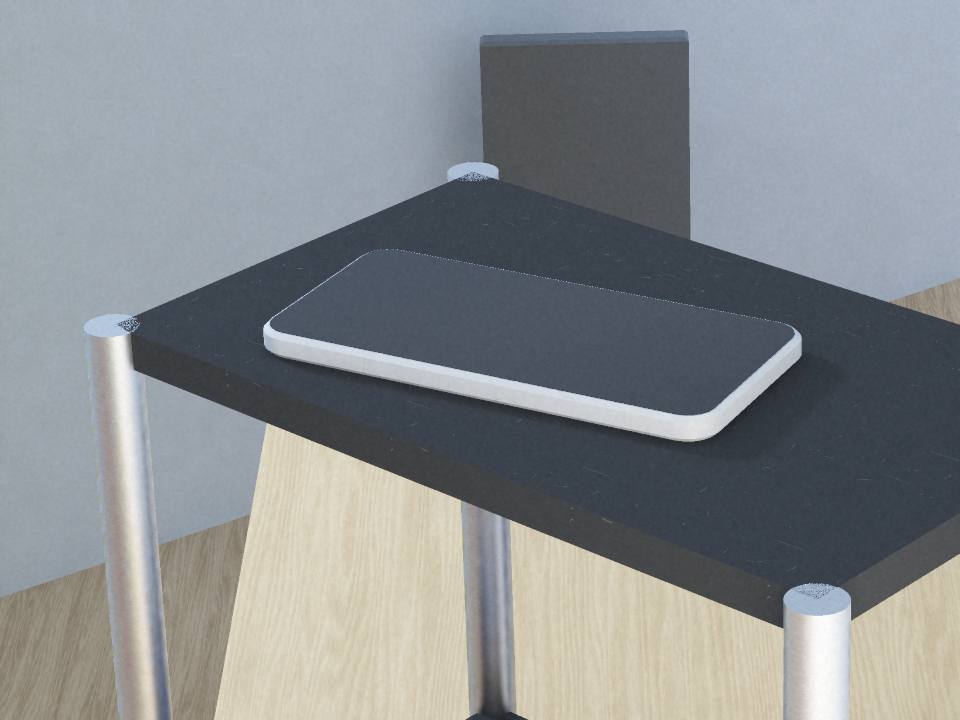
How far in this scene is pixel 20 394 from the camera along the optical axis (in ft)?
12.066

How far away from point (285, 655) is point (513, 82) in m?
2.106

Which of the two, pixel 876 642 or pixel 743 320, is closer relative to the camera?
pixel 743 320

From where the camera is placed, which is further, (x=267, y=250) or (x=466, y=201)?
(x=267, y=250)

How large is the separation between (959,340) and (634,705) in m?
0.686

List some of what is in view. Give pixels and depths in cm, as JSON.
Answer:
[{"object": "phone", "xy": [537, 343], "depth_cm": 102.1}]

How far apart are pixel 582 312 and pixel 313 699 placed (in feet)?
2.301

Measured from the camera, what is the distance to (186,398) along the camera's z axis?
3806 millimetres

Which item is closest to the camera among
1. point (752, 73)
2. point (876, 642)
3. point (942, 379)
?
point (942, 379)

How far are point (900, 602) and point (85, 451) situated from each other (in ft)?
6.820

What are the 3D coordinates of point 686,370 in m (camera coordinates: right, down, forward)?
(0.060, 0.003, 1.000)

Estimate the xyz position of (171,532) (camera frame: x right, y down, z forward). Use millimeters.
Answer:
(-348, 194, 3856)

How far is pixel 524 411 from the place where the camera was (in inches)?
39.27

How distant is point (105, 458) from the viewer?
1074mm

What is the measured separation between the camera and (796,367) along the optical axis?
40.10 inches

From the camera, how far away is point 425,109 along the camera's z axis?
3.863m

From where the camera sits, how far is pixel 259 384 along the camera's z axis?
1022mm

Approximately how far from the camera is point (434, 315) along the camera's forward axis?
1042 millimetres
